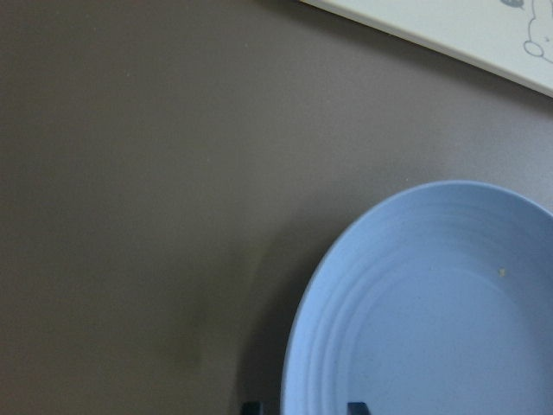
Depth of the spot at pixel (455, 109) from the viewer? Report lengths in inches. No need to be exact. Around 11 inches.
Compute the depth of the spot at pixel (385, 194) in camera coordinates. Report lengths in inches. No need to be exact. Around 10 inches.
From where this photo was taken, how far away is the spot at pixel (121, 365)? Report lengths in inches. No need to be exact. Around 7 inches.
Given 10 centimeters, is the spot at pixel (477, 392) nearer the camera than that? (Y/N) N.
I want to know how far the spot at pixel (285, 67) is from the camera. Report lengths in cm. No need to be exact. Around 24 centimeters.
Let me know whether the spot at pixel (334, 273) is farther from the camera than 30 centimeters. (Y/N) N.
